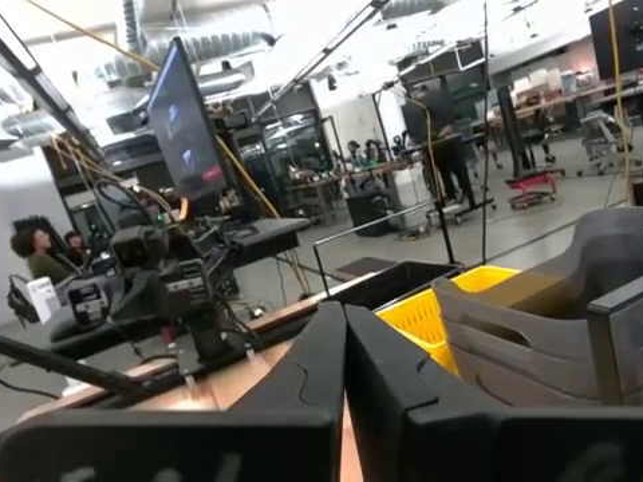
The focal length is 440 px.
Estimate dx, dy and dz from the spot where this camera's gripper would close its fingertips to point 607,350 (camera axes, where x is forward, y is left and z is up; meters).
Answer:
(0.093, -0.125, -0.031)

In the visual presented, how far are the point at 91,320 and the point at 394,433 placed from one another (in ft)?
1.995

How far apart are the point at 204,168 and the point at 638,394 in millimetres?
1058

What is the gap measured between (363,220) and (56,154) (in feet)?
10.811

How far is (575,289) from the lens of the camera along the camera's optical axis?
36.8 cm

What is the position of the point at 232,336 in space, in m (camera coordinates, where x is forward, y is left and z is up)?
(0.757, 0.157, -0.168)

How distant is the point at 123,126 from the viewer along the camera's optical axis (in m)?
4.450

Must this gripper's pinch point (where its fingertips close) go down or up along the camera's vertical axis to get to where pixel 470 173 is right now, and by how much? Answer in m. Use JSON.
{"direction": "up", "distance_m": 0.662}

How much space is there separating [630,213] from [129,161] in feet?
15.647

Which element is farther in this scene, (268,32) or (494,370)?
(268,32)

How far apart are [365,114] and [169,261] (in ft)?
15.308

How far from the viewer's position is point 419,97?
404.3 centimetres

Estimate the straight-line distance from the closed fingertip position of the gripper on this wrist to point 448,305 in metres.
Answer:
0.220

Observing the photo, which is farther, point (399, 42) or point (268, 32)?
point (399, 42)

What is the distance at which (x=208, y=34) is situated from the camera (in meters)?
3.810

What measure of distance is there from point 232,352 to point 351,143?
449.2cm

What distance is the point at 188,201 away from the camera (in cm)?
133.4

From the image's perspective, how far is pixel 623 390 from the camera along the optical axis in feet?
0.667

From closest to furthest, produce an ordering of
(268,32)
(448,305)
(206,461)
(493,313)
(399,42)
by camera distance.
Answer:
(206,461) → (493,313) → (448,305) → (268,32) → (399,42)

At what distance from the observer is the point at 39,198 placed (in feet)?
14.132

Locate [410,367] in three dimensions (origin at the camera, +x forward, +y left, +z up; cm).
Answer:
(7.2, -1.5, -2.1)

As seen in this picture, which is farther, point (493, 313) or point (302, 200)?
point (302, 200)

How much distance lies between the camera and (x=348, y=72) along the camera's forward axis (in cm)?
498.7

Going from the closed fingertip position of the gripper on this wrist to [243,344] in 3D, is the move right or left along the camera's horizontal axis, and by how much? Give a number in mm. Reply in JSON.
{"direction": "left", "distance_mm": 141}

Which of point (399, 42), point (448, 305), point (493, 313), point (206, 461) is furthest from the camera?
point (399, 42)

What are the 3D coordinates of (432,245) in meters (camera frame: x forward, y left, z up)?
(3.672, -0.920, -0.040)

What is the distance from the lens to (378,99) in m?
4.919
